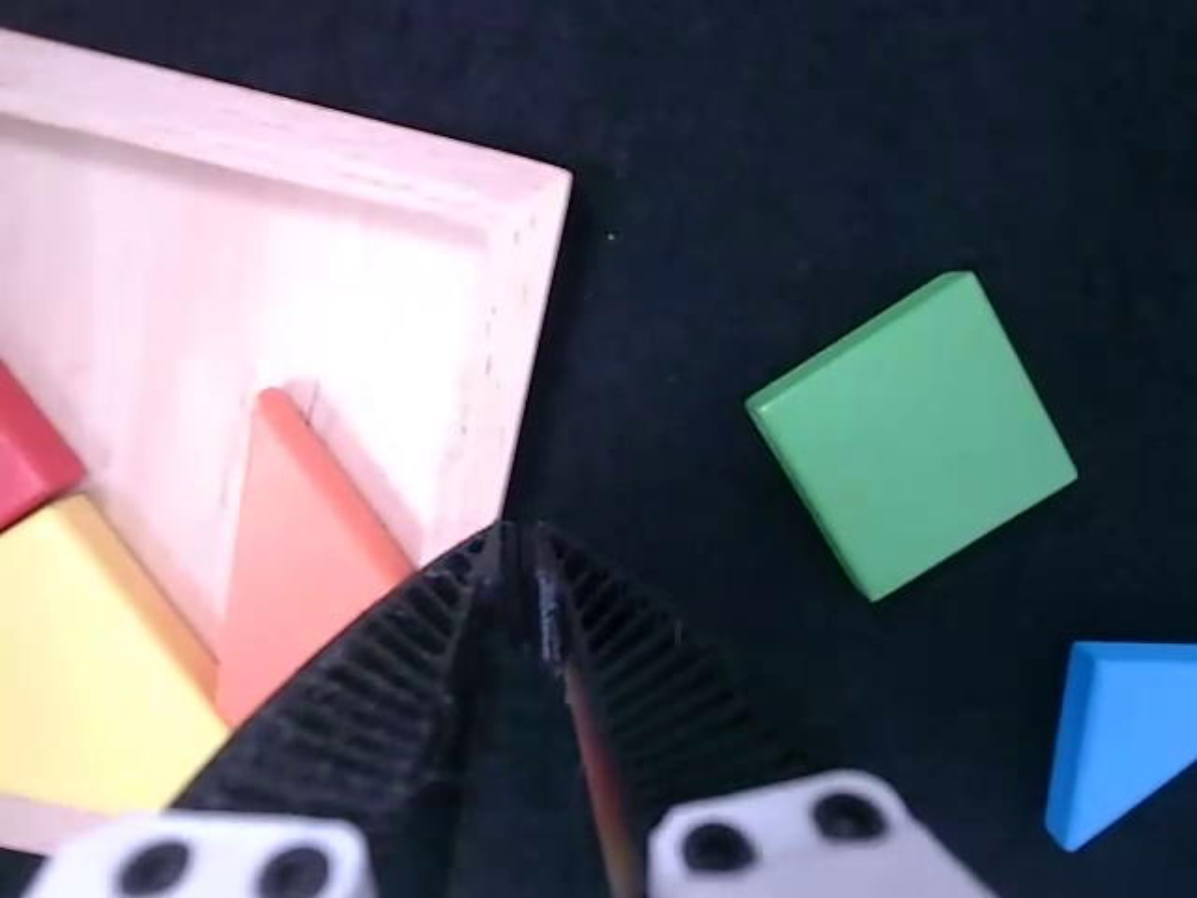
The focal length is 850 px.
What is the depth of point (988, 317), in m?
0.118
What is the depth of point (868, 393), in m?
0.119
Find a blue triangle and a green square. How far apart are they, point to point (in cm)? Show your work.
Blue triangle: at (1128, 721), depth ≈ 13.2 cm
Green square: at (911, 434), depth ≈ 12.0 cm
Gap in the image plane ≈ 5.8 cm
Depth gap = 13.2 - 12.0 = 1.2 cm
Total distance = √(gap in the image plane² + depth gap²) = √(5.8² + 1.2²) = 5.9 cm
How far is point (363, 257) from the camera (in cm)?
12.2
